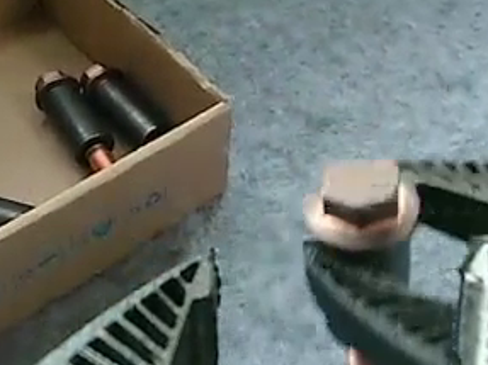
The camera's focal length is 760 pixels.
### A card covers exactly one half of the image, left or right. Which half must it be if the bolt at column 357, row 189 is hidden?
right

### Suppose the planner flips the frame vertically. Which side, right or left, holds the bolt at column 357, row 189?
right

